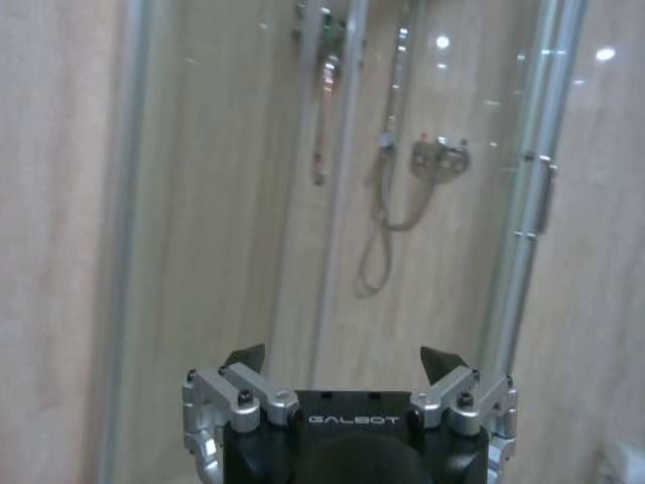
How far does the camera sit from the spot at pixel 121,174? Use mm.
677 millimetres
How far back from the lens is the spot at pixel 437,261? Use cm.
121.8 centimetres
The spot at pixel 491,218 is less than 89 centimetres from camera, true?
no
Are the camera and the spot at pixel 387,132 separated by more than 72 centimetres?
yes
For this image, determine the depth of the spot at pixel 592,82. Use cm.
105.8 centimetres
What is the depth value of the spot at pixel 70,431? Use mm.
668 millimetres
